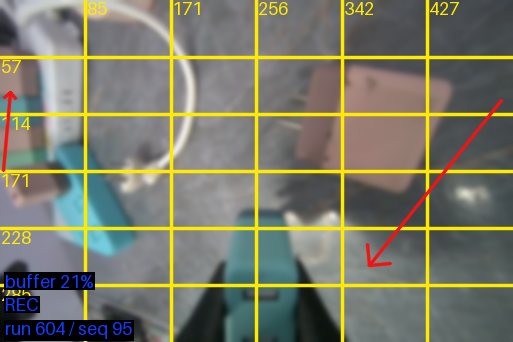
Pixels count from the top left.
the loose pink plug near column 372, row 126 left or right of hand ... Right
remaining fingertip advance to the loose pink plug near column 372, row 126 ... 1cm
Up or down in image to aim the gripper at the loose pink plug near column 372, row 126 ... Up
